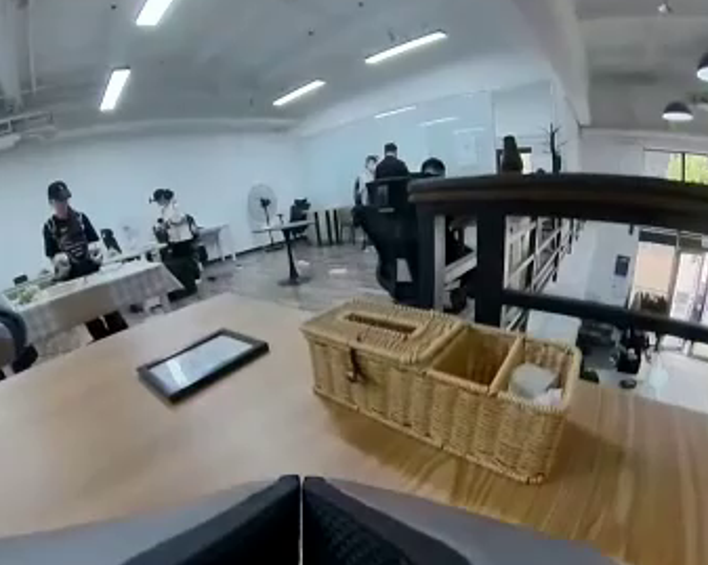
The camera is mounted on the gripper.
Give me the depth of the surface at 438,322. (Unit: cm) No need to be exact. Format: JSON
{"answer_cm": 39}
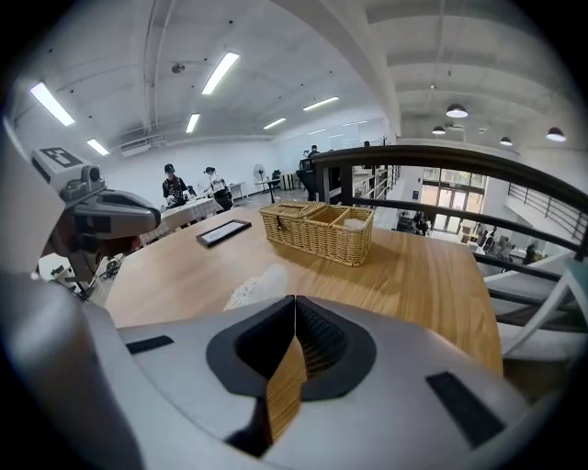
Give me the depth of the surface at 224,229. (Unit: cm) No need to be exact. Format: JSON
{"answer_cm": 58}
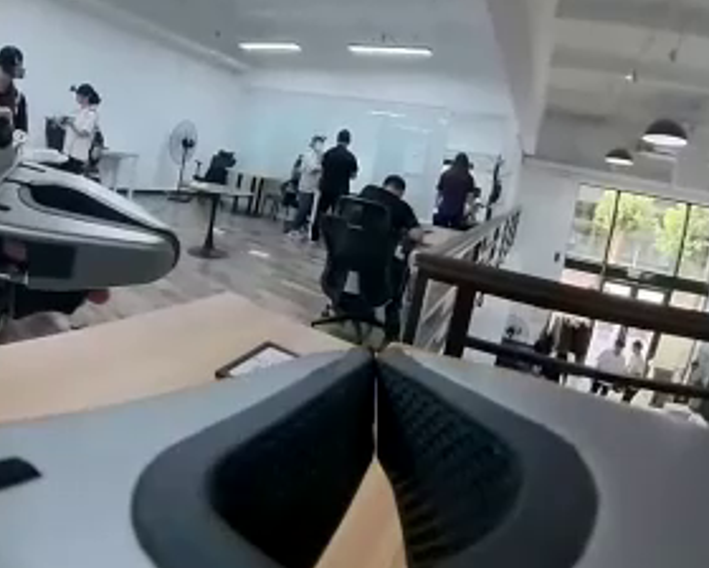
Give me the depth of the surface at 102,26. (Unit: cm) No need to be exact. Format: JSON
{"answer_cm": 440}
